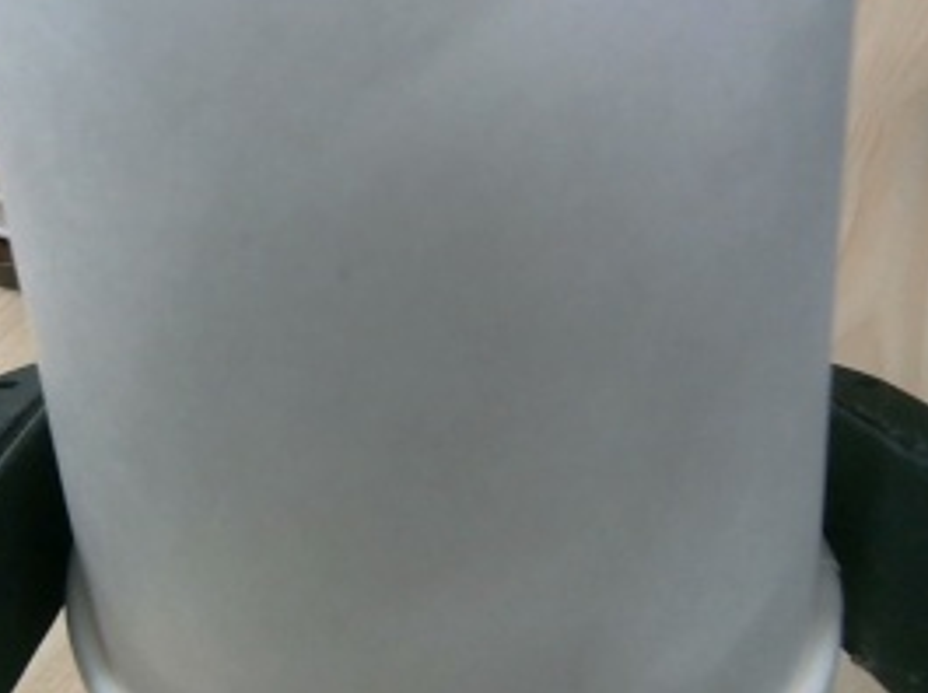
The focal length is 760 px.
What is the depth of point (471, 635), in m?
0.056
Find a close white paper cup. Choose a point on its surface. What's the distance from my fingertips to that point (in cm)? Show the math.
Where the fingertips would meet: pixel (421, 383), depth ≈ 11.4 cm
Close white paper cup: pixel (421, 152), depth ≈ 4.5 cm
Ahead = object depth - fingertip depth = 4.5 - 11.4 = -6.9 cm
Right of the fingertips ≈ -0.6 cm
Down from the fingertips ≈ -1.8 cm
Distance = √(ahead² + right² + down²) = √((-6.9)² + (-0.6)² + (-1.8)²) = 7.2 cm
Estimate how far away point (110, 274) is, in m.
0.053
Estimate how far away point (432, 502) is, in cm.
5.3
